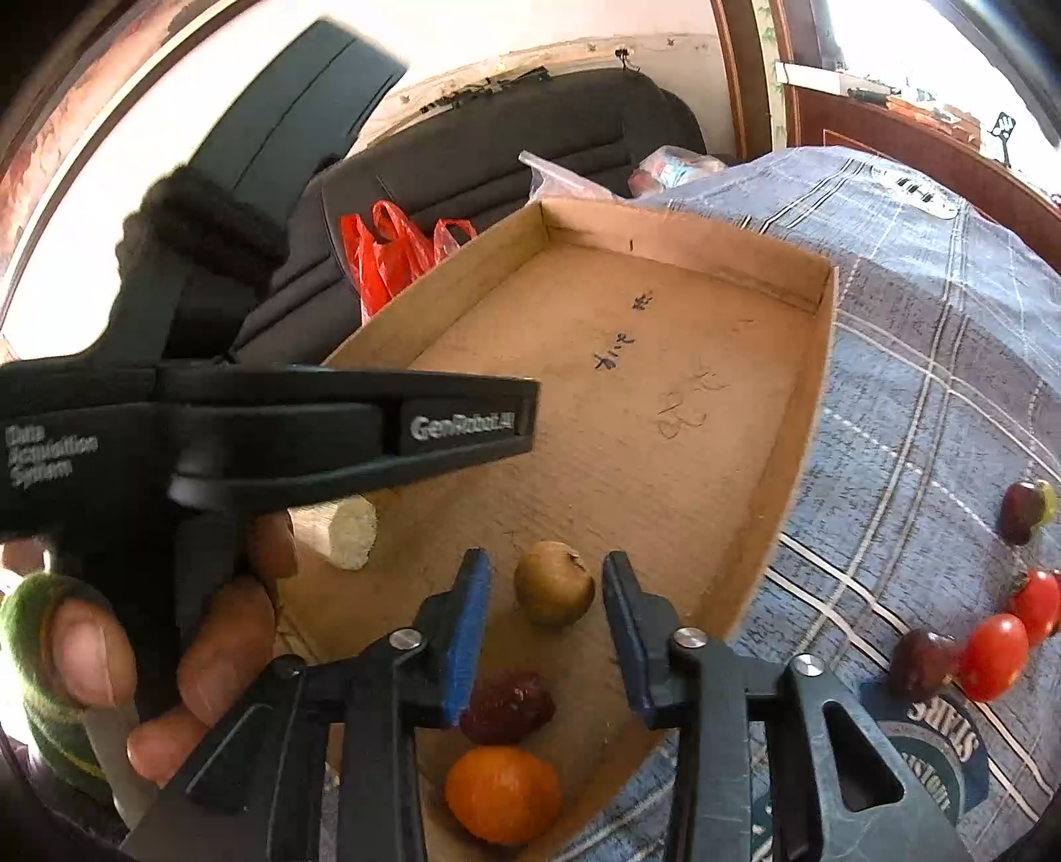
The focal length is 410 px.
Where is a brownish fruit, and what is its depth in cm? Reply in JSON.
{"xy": [554, 582], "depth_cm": 12.5}
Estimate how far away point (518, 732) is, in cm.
10.3
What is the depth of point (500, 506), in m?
0.163
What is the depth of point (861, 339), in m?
0.172
